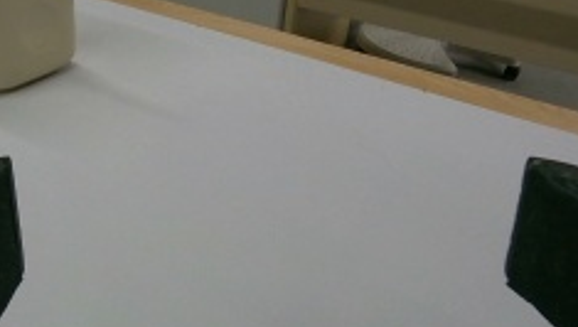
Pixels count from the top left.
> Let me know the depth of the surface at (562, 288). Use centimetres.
Approximately 8.3 centimetres
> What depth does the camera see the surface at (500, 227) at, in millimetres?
Approximately 280 millimetres
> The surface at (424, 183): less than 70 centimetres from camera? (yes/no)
Yes
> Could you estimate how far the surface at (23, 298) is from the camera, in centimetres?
Approximately 19.5 centimetres
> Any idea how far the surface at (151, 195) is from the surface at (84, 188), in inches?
Approximately 1.3 inches
